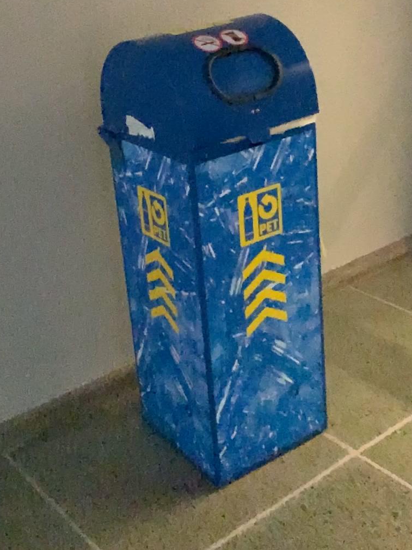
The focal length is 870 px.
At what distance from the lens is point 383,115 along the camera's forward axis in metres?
3.03

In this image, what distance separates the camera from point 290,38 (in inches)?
79.2

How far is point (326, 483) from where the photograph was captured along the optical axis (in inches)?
86.6

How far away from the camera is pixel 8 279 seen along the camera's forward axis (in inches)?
89.9

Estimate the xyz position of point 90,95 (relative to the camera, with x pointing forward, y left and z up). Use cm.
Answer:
(226, 31, 47)

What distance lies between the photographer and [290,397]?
87.9 inches

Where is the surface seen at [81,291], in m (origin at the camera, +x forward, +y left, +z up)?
(2.44, 0.35, -0.05)

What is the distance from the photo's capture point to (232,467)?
224cm

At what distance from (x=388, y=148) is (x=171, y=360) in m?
1.34

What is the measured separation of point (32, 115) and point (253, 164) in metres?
0.62

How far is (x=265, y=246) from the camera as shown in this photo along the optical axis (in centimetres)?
203

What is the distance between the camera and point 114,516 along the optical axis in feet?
7.08

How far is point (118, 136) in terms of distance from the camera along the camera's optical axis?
6.62 feet

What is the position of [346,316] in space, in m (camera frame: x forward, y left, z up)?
(2.92, -0.47, -0.13)
